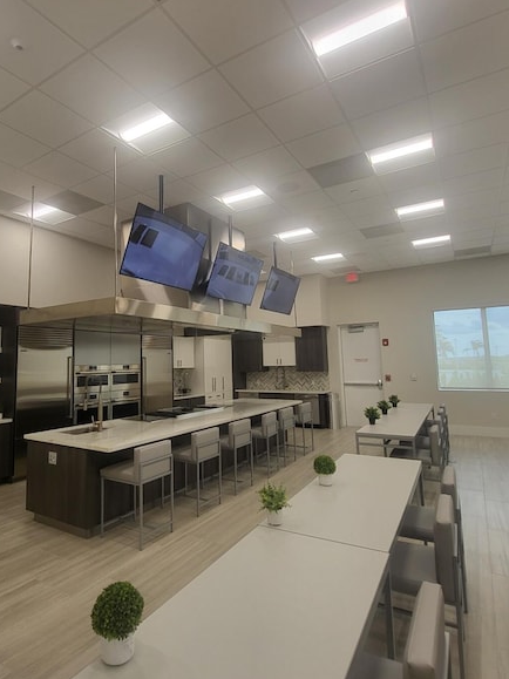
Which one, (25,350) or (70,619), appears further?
(25,350)

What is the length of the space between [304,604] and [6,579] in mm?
2541

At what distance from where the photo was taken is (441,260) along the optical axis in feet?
28.8

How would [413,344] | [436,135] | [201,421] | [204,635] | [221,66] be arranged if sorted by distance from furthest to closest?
[413,344] → [201,421] → [436,135] → [221,66] → [204,635]

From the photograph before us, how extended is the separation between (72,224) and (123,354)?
219cm

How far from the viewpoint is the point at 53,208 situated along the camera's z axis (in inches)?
194

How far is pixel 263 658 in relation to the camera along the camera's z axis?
1.20 metres

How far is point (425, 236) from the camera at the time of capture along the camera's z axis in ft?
22.8

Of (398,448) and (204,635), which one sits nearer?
(204,635)

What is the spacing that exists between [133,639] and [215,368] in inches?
304

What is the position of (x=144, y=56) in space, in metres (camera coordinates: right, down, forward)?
(-0.72, -1.86, 2.54)

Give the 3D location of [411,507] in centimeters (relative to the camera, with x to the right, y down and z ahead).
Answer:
(107, 115, 306)

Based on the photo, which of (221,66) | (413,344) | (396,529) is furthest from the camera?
(413,344)

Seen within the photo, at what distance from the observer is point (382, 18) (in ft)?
8.18

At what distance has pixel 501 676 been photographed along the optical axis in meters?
2.29

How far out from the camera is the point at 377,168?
4460 mm

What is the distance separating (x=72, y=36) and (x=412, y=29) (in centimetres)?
211

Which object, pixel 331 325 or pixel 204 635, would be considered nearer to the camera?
pixel 204 635

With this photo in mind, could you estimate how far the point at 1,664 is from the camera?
2.09 metres

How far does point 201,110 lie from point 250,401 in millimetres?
5217

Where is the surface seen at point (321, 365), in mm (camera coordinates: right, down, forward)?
(1473, 555, 9564)

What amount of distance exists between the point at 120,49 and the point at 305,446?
6432 millimetres

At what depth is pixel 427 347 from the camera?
905cm
